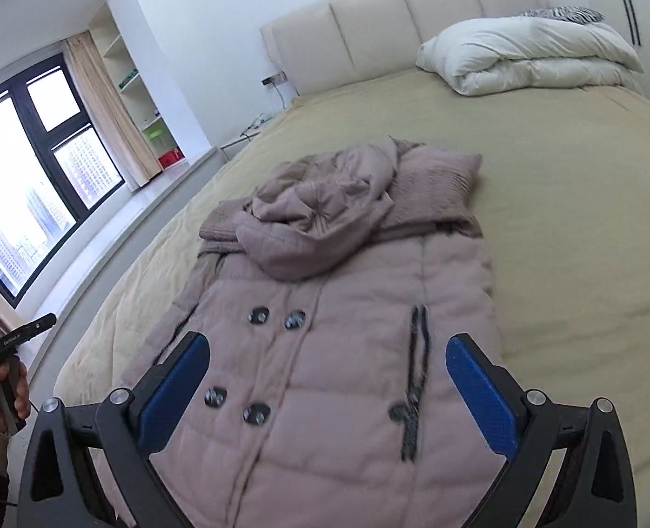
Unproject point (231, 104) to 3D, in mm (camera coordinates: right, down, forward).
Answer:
(-789, -1326, 2065)

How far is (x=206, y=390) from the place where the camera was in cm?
32.5

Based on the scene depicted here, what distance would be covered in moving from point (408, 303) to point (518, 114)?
76.8cm

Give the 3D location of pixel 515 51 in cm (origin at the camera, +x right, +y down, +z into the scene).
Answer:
(68.9, -77.0, 65.6)

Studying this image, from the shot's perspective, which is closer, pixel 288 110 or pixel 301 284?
pixel 301 284

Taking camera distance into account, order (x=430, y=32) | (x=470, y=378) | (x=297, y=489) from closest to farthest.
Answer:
(x=470, y=378), (x=297, y=489), (x=430, y=32)

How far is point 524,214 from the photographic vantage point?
353mm

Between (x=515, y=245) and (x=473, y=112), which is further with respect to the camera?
(x=473, y=112)

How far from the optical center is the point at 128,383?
13.97 inches

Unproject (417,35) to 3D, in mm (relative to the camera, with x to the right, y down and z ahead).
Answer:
(564, -1406, 1293)

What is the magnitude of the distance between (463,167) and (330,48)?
5.212 ft

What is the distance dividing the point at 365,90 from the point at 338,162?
1.366m

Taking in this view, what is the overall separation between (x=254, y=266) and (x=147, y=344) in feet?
0.768

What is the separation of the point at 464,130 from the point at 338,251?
573 mm

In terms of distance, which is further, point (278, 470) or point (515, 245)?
point (515, 245)

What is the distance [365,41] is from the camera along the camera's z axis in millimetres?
1386

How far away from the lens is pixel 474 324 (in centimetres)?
26.4

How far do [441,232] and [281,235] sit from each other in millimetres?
221

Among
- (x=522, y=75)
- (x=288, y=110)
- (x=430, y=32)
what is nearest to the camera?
(x=522, y=75)

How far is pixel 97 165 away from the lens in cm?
216.7

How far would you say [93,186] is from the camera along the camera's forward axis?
2180 mm

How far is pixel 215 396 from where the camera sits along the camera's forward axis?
315mm

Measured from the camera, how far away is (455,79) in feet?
2.616
